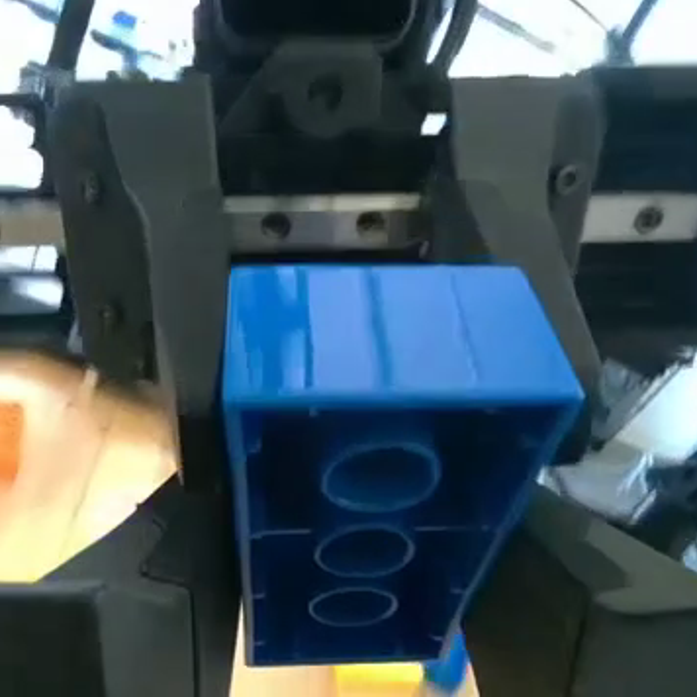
Operator: how wide the blue block located at (x=402, y=394) is? Use cm. Number only.
Robot: 3
Operator: Please tell me the depth of the blue block located at (x=402, y=394) as seen from the camera. Use cm. Number only.
Robot: 6
